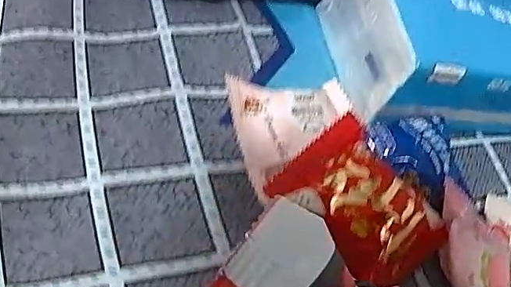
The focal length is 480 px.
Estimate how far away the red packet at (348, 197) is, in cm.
19.0
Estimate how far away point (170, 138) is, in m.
0.19
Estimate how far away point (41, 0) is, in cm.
20.0
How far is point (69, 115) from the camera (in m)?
0.18
